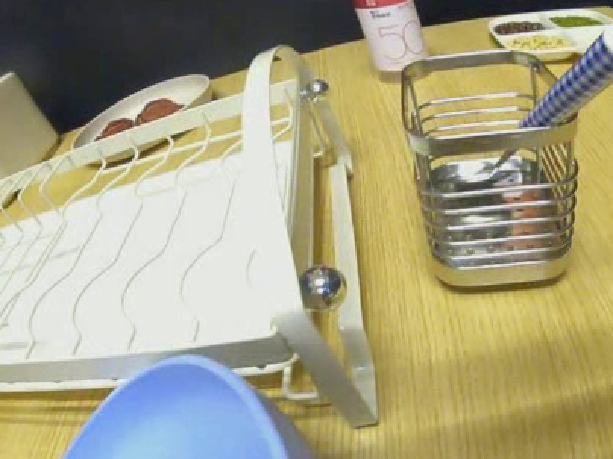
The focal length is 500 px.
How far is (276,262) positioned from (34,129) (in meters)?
0.634

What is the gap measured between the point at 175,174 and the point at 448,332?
0.970 feet

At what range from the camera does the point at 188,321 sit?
0.271 meters

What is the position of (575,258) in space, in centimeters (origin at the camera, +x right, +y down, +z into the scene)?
(13.2, 1.3, 21.8)

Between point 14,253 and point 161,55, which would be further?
point 161,55

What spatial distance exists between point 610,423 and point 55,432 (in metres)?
0.266

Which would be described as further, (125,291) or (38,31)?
(38,31)

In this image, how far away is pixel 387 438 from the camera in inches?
7.00

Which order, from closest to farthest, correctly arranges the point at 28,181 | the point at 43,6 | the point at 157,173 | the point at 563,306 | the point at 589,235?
1. the point at 563,306
2. the point at 589,235
3. the point at 28,181
4. the point at 157,173
5. the point at 43,6

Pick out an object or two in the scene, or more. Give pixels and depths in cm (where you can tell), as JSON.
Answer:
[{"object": "metal wire basket", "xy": [493, 196]}, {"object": "white dish rack", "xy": [125, 256], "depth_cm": 34.3}, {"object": "blue-and-white checked handle", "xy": [583, 79], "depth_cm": 12.5}]

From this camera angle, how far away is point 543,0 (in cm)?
58.5

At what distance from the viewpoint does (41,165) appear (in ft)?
1.243

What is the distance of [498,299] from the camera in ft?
0.706

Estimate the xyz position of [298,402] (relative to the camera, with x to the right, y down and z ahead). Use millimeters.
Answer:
(-3, 85, 203)

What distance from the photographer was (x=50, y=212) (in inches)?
17.70

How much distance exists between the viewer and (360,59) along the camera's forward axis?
0.538 meters

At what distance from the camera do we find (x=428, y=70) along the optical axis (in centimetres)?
24.2

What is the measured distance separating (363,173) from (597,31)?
33.1cm
